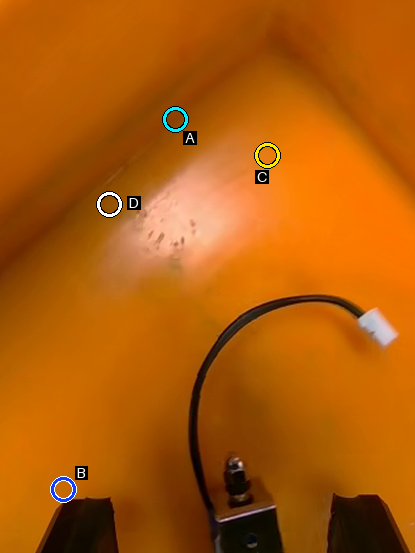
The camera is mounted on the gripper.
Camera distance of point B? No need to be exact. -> It's 0.12 meters away.
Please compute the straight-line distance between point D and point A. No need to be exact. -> Somewhere around 0.03 meters.
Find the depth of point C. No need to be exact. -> 0.13 meters or so.
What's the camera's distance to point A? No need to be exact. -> It's about 0.13 meters away.
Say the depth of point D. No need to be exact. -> Roughly 0.12 meters.
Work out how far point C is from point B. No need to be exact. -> About 0.10 meters.
